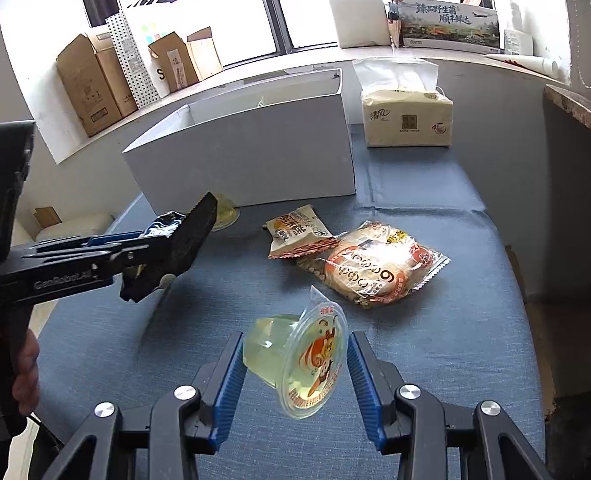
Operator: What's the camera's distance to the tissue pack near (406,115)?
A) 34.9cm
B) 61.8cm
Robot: A
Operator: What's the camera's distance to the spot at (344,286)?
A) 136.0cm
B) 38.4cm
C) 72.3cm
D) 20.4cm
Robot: D
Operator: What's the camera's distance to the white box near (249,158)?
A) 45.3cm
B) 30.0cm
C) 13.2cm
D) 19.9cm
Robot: B
